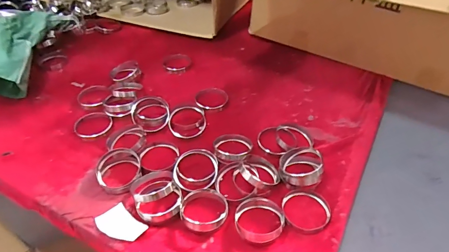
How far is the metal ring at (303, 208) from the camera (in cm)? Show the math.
Edge pixels: (282, 210), (331, 211)
Real size ~ 7.6 cm
Apparent size = sqrt((331 - 282)**2 + (211 - 210)**2) = 49 px
Focal length ~ 330 px
Depth = focal length * real size / apparent size = 330 * 7.6 / 49 = 51.2 cm
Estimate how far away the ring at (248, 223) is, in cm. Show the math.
Edge pixels: (234, 220), (285, 220)
Real size ~ 7.8 cm
Apparent size = 285 - 234 = 51 px
Depth = focal length * real size / apparent size = 330 * 7.8 / 51 = 50.5 cm
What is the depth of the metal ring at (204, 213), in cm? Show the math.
Edge pixels: (179, 210), (228, 210)
Real size ~ 7.4 cm
Apparent size = 228 - 179 = 49 px
Depth = focal length * real size / apparent size = 330 * 7.4 / 49 = 49.8 cm
